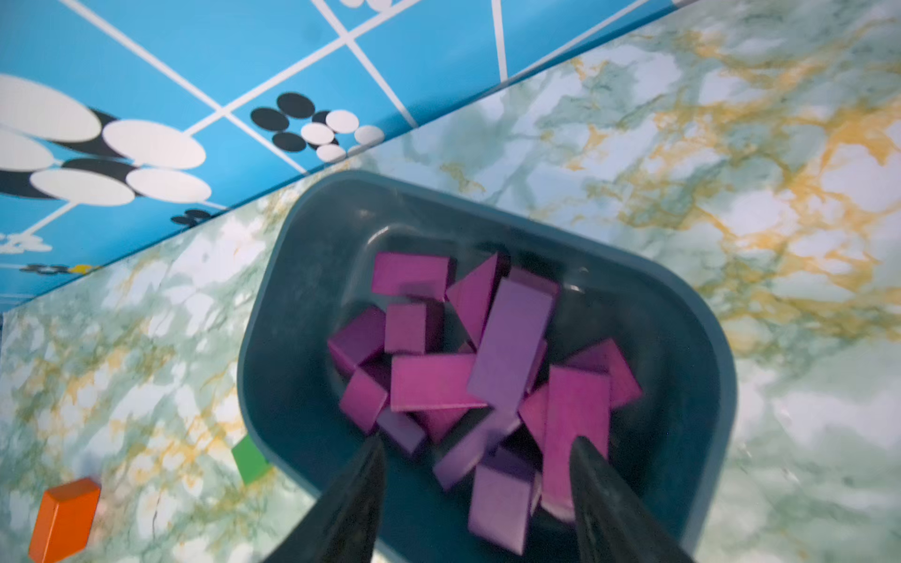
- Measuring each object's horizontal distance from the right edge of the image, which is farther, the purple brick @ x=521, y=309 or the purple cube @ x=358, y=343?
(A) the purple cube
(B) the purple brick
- A
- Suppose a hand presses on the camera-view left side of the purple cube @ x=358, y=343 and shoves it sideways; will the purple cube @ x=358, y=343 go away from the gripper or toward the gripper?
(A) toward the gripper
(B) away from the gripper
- A
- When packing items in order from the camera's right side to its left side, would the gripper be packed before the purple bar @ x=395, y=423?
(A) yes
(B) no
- A
